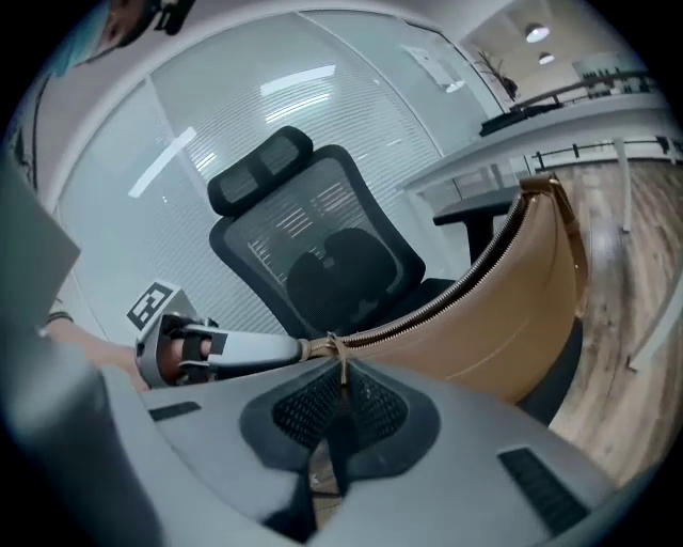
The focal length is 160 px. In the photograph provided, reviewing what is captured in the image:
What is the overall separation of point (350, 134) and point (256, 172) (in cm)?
44.9

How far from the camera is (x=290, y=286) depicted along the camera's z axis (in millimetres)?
448

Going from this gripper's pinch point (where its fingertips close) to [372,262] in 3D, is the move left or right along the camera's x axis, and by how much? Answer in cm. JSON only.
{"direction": "right", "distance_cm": 9.5}

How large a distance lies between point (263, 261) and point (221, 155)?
49.8 cm

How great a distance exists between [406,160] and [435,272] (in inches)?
23.08

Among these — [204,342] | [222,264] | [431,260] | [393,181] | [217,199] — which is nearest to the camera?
[204,342]

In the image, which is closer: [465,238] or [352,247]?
[352,247]

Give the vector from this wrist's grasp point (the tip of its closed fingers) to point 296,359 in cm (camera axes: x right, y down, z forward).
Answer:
(-3.1, 1.5, 1.5)

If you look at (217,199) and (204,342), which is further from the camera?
(217,199)

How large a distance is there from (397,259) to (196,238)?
74.1cm

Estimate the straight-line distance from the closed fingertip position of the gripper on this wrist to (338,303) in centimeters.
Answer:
36.5

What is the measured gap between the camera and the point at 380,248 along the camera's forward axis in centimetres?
46.7

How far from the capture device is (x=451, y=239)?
0.777 metres

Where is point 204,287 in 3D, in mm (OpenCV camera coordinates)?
(-552, 45, 525)

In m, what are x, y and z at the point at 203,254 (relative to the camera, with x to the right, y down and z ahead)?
(-0.543, -0.084, 0.509)

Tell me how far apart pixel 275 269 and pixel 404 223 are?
58.6cm

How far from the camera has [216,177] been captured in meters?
0.392

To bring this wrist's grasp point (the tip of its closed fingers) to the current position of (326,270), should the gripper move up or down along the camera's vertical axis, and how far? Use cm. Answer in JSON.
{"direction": "up", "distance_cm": 6.9}

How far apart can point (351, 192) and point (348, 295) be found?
0.318 m

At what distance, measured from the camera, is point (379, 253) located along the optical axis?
1.537 feet

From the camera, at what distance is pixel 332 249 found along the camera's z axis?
1.502 feet

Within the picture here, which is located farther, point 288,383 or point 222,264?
point 222,264

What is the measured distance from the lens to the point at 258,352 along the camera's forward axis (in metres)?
0.108

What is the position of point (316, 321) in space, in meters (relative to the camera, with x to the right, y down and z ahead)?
(-0.078, 0.131, 0.462)

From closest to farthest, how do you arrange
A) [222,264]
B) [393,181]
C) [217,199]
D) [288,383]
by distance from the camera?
[288,383] < [217,199] < [222,264] < [393,181]

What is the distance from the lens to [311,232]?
0.461 m

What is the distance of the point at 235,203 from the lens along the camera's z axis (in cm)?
42.4
